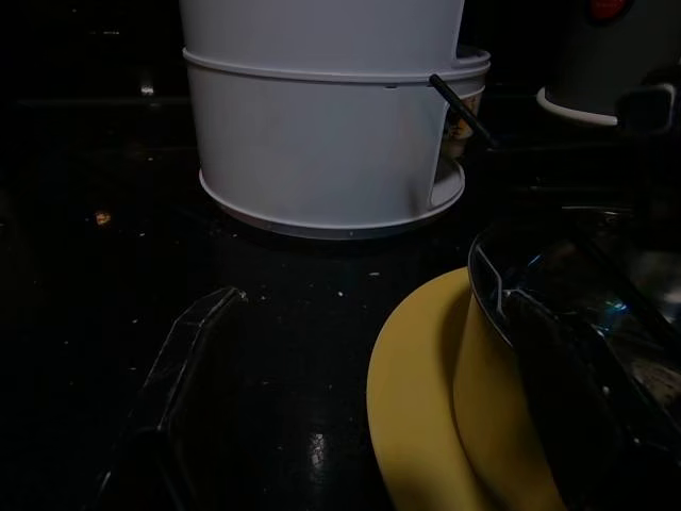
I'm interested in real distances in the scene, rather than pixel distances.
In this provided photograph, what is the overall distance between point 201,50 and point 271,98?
2.49 inches

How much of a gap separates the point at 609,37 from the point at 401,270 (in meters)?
0.356

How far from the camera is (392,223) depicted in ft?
0.987

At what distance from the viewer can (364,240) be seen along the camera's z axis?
30.6 centimetres

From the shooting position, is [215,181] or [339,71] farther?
[215,181]

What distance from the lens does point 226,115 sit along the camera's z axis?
280mm

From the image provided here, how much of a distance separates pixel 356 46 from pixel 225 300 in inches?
7.48

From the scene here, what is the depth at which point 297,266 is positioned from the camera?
10.84 inches

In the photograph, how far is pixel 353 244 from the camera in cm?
30.2

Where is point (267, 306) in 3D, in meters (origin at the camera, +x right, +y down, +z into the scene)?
(-0.043, 0.029, 0.237)

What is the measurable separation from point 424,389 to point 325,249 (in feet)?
0.485

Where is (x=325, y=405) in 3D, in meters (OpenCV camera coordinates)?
(-0.009, 0.064, 0.182)

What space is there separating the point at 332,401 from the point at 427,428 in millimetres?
47

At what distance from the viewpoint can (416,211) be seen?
30.6 centimetres

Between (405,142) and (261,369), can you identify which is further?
(405,142)

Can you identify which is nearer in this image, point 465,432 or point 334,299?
point 465,432

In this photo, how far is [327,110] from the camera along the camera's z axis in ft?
0.832

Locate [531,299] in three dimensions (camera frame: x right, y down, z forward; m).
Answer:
(0.041, 0.010, 0.095)

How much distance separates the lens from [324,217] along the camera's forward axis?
28.8 cm

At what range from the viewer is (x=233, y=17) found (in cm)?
24.2

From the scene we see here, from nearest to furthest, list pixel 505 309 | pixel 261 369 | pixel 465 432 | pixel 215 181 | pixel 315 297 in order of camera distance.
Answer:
1. pixel 505 309
2. pixel 465 432
3. pixel 261 369
4. pixel 315 297
5. pixel 215 181

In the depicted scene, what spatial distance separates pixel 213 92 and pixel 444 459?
25.0 cm

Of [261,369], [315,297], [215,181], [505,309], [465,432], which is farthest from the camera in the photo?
[215,181]
